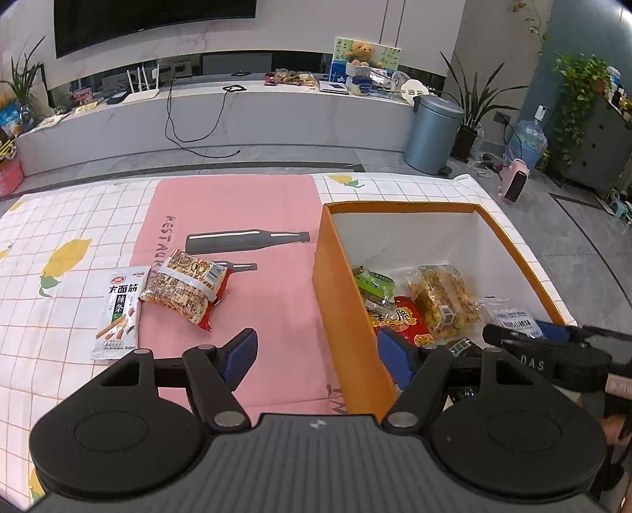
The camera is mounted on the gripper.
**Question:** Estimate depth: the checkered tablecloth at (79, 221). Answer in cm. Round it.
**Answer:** 39cm

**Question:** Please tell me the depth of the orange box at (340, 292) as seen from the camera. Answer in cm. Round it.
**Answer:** 25cm

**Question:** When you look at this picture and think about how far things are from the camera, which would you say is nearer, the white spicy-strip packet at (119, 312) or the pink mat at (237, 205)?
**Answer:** the white spicy-strip packet

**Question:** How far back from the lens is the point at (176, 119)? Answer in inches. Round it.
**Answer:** 48in

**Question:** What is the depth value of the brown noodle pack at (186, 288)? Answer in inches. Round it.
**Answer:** 12in

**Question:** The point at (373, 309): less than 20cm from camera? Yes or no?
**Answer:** no

